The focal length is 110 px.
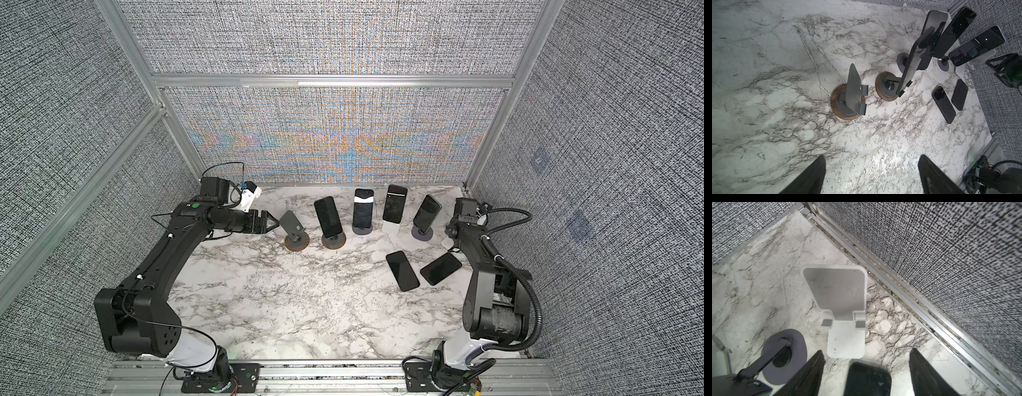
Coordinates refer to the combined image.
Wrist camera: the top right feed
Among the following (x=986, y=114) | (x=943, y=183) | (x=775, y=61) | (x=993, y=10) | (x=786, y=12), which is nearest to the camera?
(x=943, y=183)

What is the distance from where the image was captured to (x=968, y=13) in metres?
0.320

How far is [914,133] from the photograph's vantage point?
14.66 inches

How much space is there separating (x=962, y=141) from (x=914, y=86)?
32.7 cm

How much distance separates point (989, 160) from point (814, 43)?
0.895 m

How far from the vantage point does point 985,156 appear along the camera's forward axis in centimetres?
51.6

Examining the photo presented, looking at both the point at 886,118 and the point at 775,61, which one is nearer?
the point at 775,61

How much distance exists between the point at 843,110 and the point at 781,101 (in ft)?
0.448

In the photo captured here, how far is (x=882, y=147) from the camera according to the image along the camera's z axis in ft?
1.045

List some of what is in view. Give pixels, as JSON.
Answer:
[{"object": "empty grey stand", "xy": [853, 90]}]

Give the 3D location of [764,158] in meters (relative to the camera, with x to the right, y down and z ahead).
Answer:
(-0.212, 0.107, 0.213)

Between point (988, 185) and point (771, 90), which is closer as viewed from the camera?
point (771, 90)

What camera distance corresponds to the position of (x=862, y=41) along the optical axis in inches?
13.69

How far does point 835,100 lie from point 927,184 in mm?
244

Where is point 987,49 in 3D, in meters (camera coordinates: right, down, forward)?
(0.413, -0.168, 0.386)

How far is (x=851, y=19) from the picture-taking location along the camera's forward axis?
34.3 cm

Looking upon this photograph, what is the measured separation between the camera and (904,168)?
337 millimetres

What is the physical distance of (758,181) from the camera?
20.5cm
